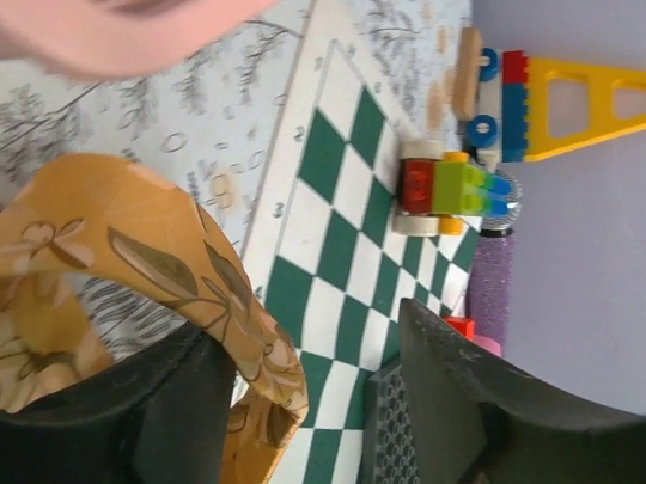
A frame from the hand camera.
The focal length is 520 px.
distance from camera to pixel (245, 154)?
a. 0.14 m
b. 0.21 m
b.
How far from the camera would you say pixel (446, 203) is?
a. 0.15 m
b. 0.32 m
b.
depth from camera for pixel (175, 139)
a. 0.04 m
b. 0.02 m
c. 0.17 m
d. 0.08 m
c.
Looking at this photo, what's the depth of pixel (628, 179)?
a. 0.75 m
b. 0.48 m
b.
